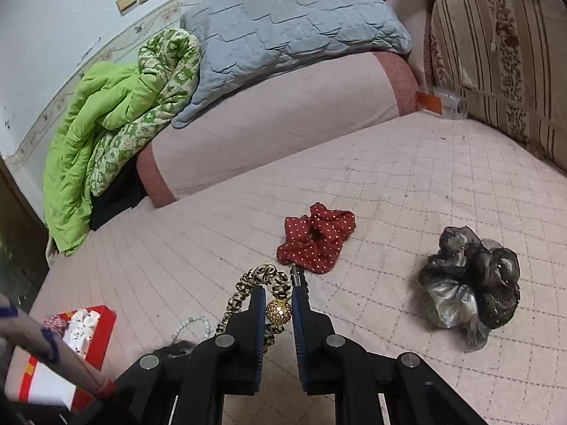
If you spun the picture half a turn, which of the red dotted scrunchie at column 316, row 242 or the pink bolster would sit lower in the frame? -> the pink bolster
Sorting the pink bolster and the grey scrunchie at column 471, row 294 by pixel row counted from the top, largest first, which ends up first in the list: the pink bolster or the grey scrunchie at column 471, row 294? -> the grey scrunchie
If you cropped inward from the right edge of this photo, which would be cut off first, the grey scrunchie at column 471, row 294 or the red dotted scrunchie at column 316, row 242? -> the grey scrunchie
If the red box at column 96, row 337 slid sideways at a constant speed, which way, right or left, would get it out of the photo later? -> right
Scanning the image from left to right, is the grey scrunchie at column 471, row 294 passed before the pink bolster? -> no
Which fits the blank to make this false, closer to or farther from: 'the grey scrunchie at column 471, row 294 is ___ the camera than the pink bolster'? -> farther from
